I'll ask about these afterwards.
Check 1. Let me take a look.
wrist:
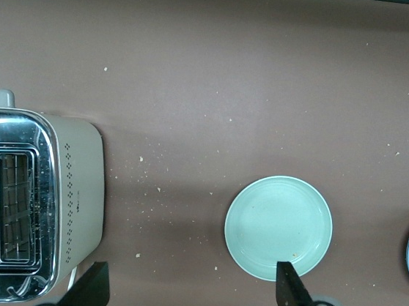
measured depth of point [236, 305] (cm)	54.2
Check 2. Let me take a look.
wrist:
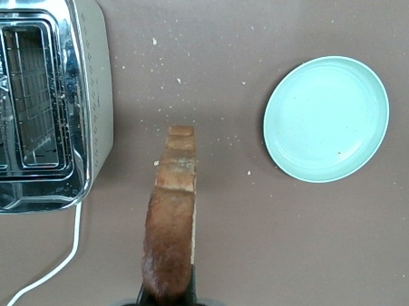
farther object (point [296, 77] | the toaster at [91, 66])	point [296, 77]
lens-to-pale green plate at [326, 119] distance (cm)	56.2
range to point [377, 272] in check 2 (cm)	66.8
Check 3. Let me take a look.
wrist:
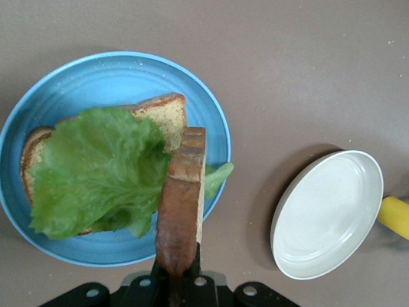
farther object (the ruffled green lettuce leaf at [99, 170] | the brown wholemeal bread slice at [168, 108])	brown wholemeal bread slice
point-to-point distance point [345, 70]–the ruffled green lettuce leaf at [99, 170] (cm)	31.4
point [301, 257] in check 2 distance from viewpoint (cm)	64.1
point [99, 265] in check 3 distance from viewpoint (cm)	27.7
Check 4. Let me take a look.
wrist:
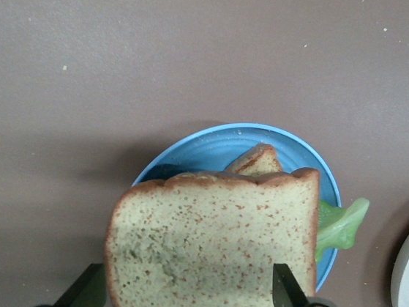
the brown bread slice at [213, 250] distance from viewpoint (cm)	18.1
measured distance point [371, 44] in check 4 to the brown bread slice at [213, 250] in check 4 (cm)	23.1
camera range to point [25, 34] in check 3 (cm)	21.4
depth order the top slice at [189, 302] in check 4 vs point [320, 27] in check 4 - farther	point [320, 27] in check 4
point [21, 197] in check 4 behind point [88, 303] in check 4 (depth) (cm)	7.8
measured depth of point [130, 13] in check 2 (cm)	49.0
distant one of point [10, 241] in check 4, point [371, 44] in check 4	point [371, 44] in check 4
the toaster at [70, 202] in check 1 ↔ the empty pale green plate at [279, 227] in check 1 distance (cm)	36.1
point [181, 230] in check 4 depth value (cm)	18.0
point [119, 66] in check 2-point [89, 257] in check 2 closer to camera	point [119, 66] in check 2
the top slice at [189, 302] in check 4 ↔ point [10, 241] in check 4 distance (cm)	14.0
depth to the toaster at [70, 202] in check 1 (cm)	39.3
